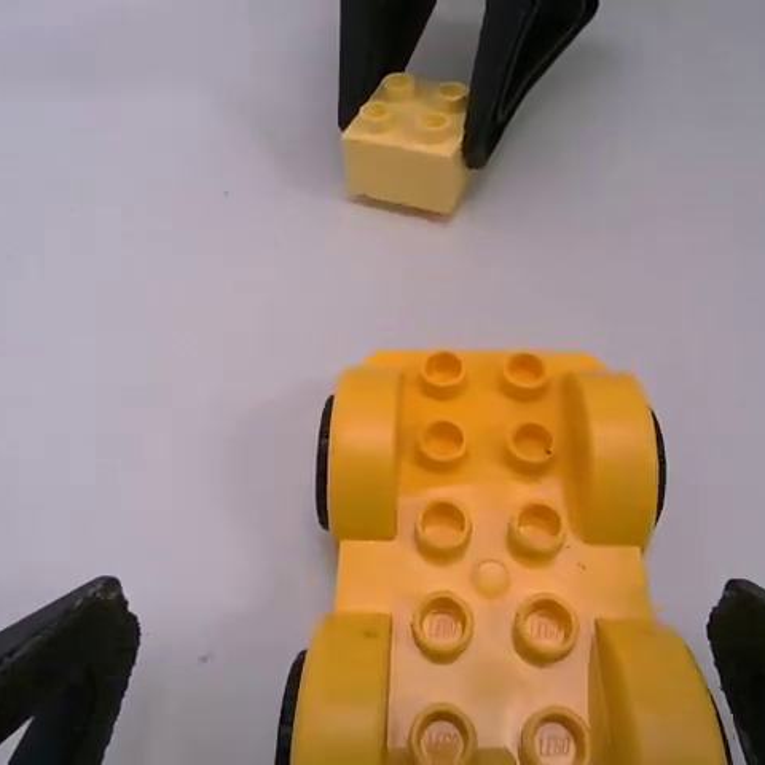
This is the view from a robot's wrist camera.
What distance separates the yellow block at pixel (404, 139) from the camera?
0.170 meters

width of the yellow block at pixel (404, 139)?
0.033 meters

